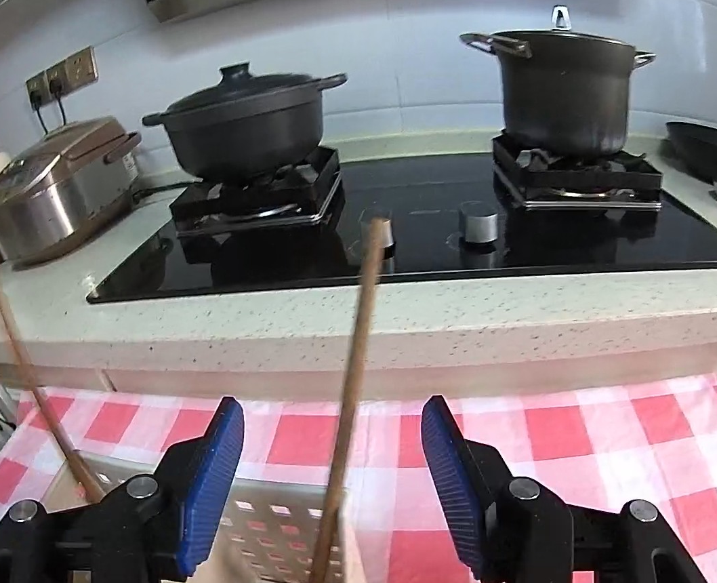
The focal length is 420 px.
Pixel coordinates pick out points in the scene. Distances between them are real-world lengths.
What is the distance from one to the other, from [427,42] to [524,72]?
34.0 cm

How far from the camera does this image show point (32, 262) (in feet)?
1.961

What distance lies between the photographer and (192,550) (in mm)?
64

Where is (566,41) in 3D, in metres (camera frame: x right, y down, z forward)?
(0.246, -0.290, 0.379)

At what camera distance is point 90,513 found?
0.065 m

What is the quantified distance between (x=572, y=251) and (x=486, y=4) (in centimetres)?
57.9

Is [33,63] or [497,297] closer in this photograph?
[497,297]

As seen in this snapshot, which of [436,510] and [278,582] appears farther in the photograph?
[436,510]

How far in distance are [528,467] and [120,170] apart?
0.811m

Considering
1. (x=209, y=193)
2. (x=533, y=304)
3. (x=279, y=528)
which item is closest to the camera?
(x=279, y=528)

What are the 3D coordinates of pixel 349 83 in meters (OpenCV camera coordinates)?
(-0.013, -0.415, 0.761)

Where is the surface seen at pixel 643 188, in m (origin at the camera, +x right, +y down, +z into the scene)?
(0.376, -0.138, 0.445)

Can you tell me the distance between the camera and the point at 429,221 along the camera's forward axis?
0.477m

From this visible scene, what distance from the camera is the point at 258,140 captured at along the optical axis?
48.5cm

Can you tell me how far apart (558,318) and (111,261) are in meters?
0.574

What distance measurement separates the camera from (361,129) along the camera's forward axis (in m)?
0.811

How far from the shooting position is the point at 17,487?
298 millimetres

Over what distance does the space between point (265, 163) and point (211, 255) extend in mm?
139

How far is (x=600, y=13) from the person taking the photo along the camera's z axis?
2.013 feet

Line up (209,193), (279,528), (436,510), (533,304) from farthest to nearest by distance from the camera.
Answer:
(209,193), (533,304), (436,510), (279,528)

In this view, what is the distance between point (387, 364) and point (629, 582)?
0.929ft

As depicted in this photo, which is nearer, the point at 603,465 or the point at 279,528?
the point at 279,528

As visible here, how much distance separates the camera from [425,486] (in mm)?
294
